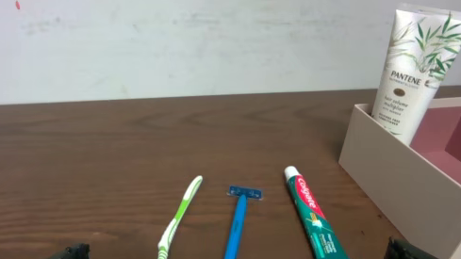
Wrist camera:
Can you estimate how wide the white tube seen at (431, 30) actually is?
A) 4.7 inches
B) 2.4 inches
B
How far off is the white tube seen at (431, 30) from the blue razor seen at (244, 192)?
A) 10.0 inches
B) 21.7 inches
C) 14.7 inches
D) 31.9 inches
A
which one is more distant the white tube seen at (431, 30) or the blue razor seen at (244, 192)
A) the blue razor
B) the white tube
A
